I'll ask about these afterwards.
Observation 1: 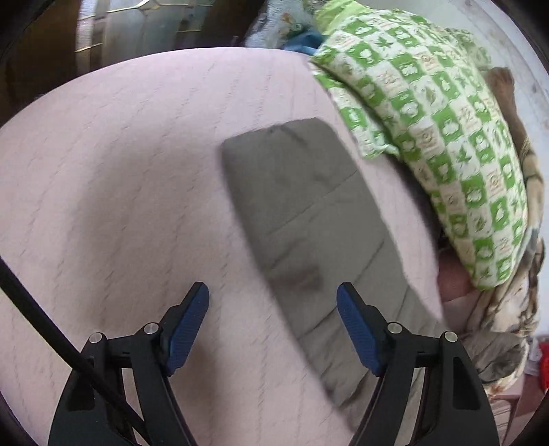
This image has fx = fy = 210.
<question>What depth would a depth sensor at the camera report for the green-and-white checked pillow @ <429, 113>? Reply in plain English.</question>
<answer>Its depth is about 19 centimeters.</answer>
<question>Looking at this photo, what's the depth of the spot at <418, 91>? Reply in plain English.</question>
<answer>Somewhere near 18 centimeters.</answer>
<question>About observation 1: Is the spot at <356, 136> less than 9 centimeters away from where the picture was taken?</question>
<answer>Nope.</answer>
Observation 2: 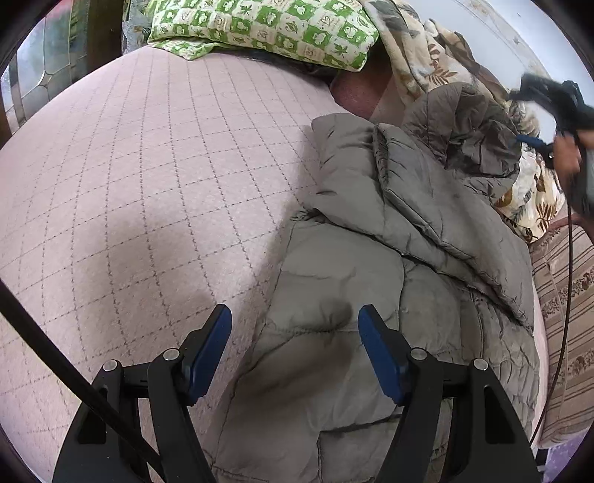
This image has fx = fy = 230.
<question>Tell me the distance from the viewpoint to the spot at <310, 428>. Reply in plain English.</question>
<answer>9 centimeters from the camera.</answer>
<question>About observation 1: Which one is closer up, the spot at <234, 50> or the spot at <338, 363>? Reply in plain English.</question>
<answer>The spot at <338, 363> is the nearer one.</answer>
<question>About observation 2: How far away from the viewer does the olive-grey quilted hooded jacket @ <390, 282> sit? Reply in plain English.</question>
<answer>16 centimeters, roughly.</answer>
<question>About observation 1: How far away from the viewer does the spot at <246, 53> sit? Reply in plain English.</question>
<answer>Close to 17 centimeters.</answer>
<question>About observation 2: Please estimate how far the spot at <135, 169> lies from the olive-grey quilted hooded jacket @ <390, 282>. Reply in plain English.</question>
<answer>Looks like 24 centimeters.</answer>
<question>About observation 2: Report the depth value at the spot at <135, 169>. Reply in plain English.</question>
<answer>The spot at <135, 169> sits about 17 centimeters away.</answer>
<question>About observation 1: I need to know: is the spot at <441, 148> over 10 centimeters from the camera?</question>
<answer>Yep.</answer>
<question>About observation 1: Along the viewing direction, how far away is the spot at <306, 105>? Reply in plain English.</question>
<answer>About 18 centimeters from the camera.</answer>
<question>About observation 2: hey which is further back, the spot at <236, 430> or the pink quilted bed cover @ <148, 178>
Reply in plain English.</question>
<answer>The pink quilted bed cover @ <148, 178> sits farther back.</answer>
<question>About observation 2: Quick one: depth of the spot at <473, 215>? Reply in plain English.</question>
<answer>Roughly 18 centimeters from the viewpoint.</answer>
